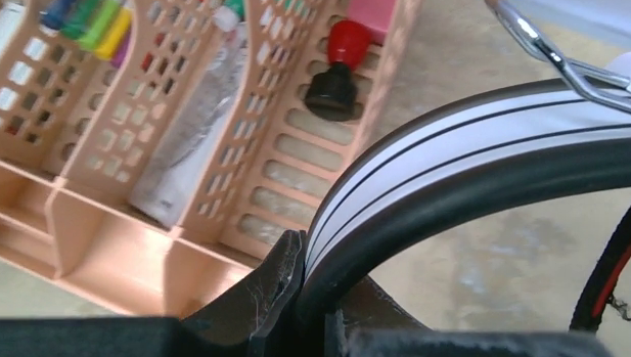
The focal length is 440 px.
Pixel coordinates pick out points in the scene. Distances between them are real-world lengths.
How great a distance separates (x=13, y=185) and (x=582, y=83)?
388 mm

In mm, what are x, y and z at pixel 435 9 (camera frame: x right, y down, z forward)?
(108, -152, 386)

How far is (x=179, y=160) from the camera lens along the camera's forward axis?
0.339 m

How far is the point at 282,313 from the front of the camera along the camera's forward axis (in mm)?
80

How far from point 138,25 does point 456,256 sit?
0.280 metres

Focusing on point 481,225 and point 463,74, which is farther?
point 463,74

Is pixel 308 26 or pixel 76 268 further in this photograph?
pixel 308 26

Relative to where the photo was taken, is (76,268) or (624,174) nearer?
(624,174)

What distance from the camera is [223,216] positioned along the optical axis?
13.22 inches

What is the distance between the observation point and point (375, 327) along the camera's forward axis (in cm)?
7.2

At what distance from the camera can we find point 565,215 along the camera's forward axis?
33.9cm

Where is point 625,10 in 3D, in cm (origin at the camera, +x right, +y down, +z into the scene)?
(26.9, -14.5, 35.8)

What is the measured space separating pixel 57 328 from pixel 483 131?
0.070m

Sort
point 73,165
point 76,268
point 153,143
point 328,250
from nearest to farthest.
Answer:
point 328,250 < point 73,165 < point 76,268 < point 153,143

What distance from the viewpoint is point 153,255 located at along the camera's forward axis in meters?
0.328

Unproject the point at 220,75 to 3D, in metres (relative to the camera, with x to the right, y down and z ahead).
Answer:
(-0.075, -0.082, 0.352)

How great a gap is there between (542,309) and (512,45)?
221 mm

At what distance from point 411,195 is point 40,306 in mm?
369

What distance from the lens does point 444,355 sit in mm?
32

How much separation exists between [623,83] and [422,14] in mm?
337

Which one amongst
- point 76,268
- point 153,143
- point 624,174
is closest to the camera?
point 624,174

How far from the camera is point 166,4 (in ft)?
1.000

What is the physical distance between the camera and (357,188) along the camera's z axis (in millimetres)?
91
